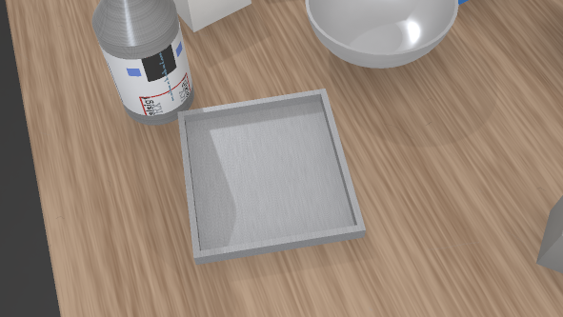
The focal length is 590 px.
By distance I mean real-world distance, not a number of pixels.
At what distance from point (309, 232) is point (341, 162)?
0.069 meters

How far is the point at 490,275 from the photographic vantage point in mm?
460

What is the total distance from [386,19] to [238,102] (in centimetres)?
18.3

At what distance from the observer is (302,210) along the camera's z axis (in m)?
0.490

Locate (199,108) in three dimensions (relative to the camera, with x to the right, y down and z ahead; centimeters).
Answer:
(-7.6, -4.6, 53.8)

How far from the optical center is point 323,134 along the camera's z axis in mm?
533

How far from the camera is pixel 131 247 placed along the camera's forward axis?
1.563 ft

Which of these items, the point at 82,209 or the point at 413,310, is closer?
the point at 413,310

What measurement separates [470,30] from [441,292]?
0.282m

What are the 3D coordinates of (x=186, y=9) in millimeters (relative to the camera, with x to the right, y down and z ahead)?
(-96, -150, 593)

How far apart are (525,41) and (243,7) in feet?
0.930

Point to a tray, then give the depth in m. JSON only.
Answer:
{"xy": [266, 177], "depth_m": 0.508}

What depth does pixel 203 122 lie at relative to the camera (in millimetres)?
543

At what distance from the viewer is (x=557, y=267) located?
0.455 metres

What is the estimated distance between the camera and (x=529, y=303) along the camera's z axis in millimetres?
447

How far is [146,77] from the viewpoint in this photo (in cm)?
49.1
